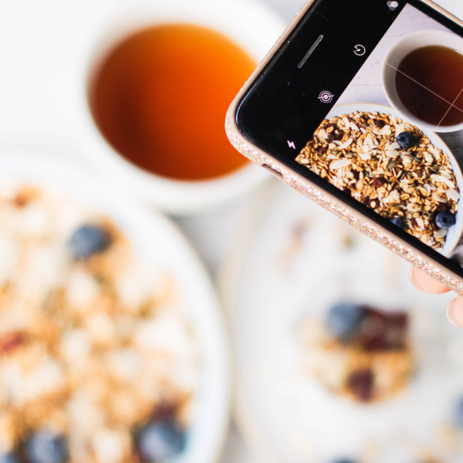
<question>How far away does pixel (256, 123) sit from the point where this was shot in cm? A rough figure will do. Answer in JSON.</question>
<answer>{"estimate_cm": 16}</answer>
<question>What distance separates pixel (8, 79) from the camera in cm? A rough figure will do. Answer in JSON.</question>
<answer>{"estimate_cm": 24}</answer>
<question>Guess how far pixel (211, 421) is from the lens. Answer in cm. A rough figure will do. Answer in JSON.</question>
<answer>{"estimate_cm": 22}</answer>
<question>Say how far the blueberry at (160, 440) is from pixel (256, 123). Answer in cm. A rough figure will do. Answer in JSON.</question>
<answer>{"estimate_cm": 10}</answer>
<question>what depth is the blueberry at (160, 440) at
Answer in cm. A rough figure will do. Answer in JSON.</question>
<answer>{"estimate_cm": 21}</answer>
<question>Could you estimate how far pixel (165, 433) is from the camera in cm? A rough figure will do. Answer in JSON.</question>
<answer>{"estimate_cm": 22}</answer>
